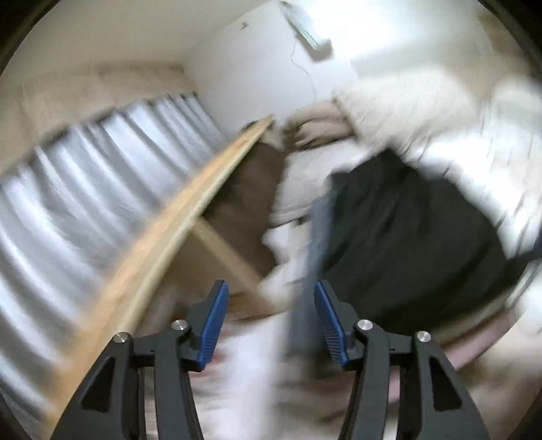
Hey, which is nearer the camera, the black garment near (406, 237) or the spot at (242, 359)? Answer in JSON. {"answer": "black garment near (406, 237)"}
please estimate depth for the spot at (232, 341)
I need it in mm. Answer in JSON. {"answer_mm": 360}
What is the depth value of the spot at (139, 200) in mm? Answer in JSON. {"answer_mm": 513}
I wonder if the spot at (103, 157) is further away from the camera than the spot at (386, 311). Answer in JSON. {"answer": true}
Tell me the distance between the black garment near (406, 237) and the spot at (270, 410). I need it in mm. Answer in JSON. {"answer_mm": 328}
